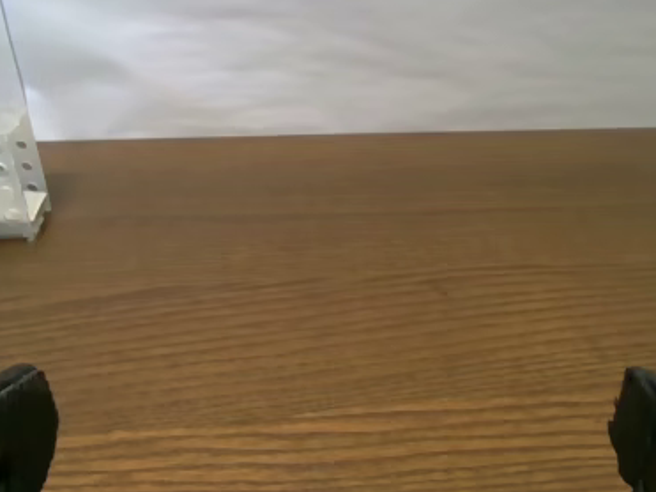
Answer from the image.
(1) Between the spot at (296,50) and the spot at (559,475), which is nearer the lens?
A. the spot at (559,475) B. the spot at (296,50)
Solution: A
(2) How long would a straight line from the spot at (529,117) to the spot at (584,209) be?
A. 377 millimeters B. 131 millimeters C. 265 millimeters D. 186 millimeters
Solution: D
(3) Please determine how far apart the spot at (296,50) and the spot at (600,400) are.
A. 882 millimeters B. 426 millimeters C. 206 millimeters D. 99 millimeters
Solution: B
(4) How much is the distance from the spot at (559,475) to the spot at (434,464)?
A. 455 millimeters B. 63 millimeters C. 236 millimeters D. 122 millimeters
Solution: B
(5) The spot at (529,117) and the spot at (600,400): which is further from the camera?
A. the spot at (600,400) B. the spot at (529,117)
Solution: B
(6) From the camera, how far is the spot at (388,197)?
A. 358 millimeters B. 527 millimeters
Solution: B
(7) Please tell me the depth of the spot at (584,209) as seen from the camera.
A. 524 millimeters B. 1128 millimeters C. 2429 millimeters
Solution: A
